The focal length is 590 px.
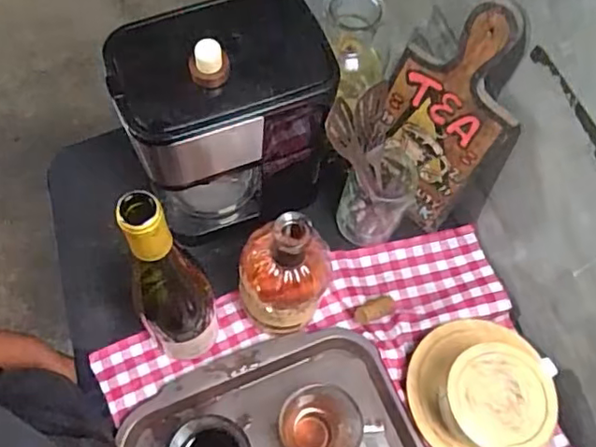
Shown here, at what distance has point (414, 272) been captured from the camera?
2.411ft

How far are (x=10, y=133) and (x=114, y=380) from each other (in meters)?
1.119

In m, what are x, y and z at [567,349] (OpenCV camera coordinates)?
(0.288, 0.134, 0.648)

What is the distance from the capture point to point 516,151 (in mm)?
624

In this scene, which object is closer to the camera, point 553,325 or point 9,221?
point 553,325

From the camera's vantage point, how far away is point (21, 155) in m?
1.497

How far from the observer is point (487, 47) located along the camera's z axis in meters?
0.573

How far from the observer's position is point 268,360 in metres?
0.658

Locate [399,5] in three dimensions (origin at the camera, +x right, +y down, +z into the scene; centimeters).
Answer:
(13.3, -28.6, 76.5)

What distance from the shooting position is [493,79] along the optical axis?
59.0cm

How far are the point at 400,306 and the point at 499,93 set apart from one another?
270 mm

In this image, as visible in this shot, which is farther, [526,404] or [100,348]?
[100,348]

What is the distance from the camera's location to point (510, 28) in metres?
0.547

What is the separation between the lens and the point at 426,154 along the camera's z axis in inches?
27.00

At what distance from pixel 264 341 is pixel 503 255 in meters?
0.300

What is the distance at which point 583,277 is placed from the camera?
1.919 ft

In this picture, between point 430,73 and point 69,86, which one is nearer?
point 430,73

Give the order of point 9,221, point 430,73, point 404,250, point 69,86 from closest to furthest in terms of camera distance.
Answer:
1. point 430,73
2. point 404,250
3. point 9,221
4. point 69,86

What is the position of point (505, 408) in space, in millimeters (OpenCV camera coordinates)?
(193, 171, 562)

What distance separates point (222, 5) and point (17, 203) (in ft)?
3.704

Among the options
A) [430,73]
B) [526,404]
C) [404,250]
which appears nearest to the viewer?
[526,404]

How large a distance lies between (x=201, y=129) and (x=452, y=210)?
0.360 metres

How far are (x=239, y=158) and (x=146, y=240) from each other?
0.201 metres
